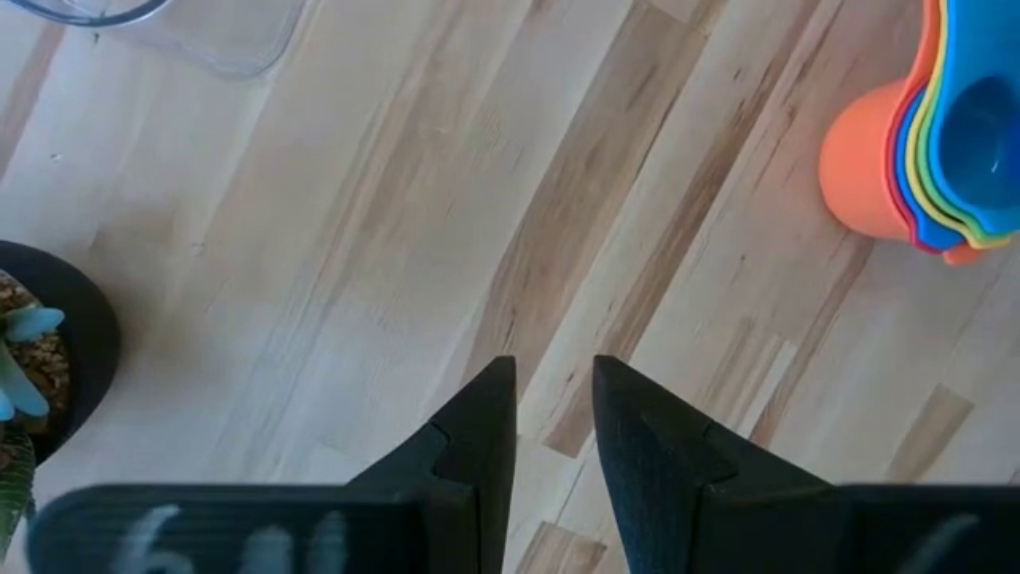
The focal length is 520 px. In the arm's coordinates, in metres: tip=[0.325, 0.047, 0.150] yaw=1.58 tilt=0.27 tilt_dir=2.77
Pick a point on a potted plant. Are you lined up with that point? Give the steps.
Potted plant: at (58, 319)
Spot straight below the gripper: (503, 297)
Offset right in the image: about -0.160 m
Offset up in the image: about 0.003 m
Image right, in the arm's axes = (cos(yaw), sin(yaw)) = (cos(1.58), sin(1.58)) = (-0.009, 1.000)
Image up, in the arm's axes = (-sin(yaw), cos(yaw)) = (-1.000, -0.009)
Move = offset right * image right + offset up * image up = -0.160 * (-0.009, 1.000) + 0.003 * (-1.000, -0.009) = (-0.002, -0.160) m
Goal = tip + move = (0.325, 0.047) + (-0.002, -0.160) = (0.323, -0.113) m
Length of the move = sqrt((-0.002)^2 + (-0.160)^2) = 0.160 m
Lined up (within 0.02 m)? 0.160 >= 0.02, so no
